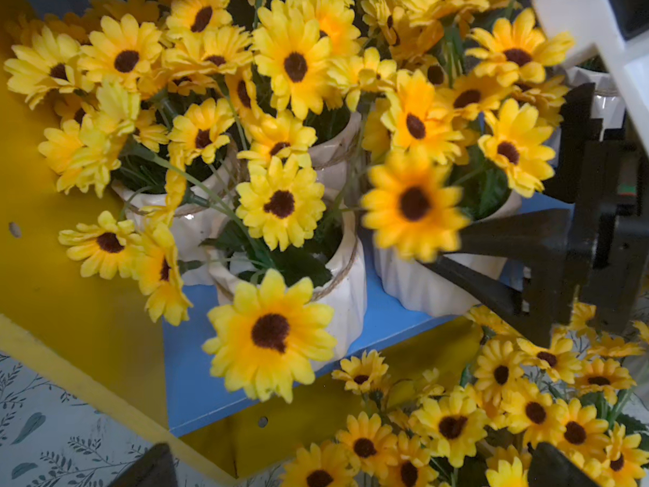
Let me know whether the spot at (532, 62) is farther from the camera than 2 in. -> Yes.
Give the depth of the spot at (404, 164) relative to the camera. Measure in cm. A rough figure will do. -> Approx. 14 cm.
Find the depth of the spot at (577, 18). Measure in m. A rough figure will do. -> Approx. 0.12 m.
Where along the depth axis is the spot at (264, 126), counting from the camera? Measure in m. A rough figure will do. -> Approx. 0.17 m.
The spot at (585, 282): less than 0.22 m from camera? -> Yes.
